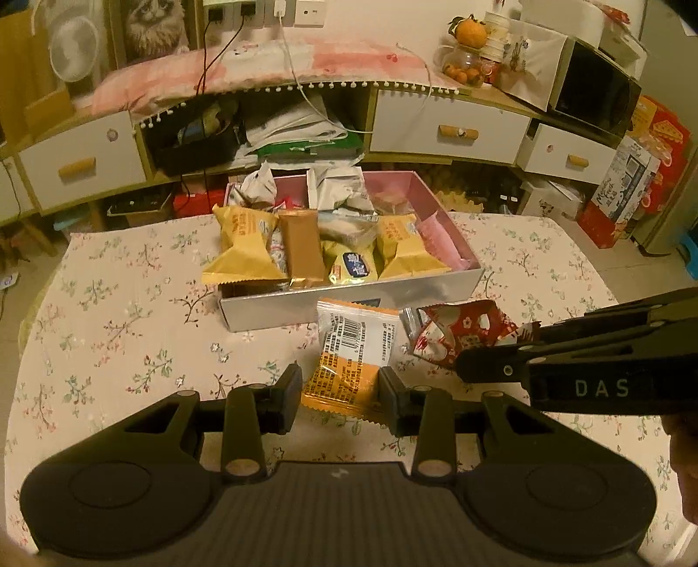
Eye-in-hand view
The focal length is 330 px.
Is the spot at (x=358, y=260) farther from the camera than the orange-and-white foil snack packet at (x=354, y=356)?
yes
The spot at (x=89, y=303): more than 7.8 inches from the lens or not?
yes
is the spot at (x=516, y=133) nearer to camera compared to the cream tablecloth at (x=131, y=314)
no
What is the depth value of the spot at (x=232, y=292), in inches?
Roughly 11.0 inches from the viewpoint.
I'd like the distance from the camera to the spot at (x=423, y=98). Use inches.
It's 25.5 inches away.
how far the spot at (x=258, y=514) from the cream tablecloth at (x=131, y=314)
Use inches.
Estimated: 12.4 inches.
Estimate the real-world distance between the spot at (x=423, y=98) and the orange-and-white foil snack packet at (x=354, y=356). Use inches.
I'd say 28.6 inches.
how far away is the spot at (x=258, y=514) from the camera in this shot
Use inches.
It's 1.8 inches away.
